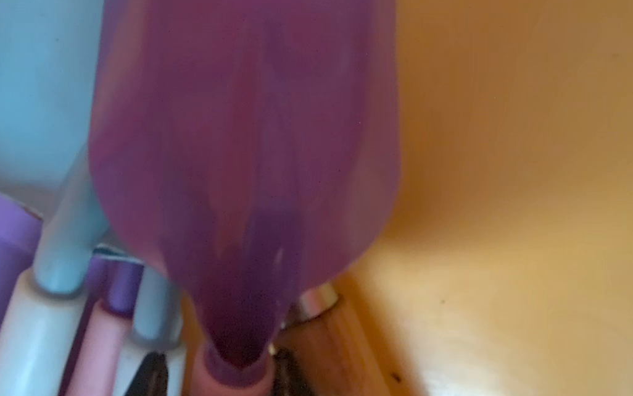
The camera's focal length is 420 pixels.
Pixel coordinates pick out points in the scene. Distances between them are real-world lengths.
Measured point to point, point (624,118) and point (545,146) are 0.014 meters apart.
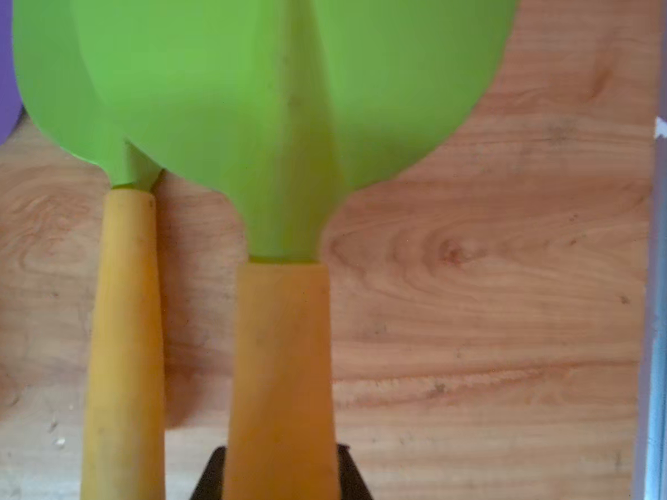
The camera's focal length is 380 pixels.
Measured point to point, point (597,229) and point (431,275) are 0.071 meters apart.
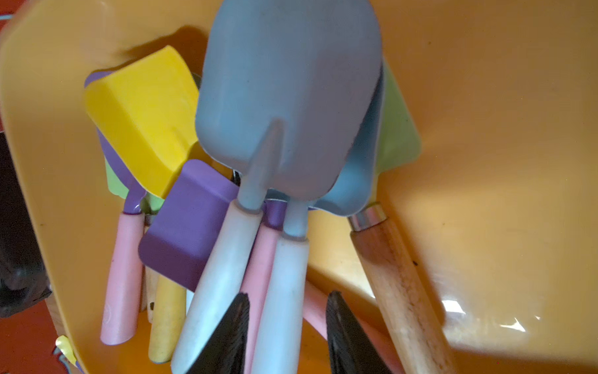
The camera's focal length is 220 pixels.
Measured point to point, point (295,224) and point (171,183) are 0.097 meters apart.
